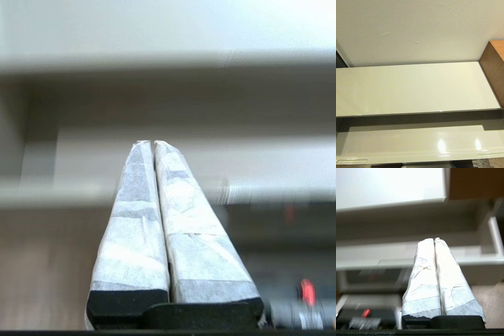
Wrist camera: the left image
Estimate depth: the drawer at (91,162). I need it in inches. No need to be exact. 22 in
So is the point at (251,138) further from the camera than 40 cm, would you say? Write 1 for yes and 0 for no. 1
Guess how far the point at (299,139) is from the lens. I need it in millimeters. 639 mm
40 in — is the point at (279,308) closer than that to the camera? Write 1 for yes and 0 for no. 1
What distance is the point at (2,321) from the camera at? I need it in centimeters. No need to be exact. 77 cm
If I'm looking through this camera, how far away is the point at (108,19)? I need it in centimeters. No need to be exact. 44 cm
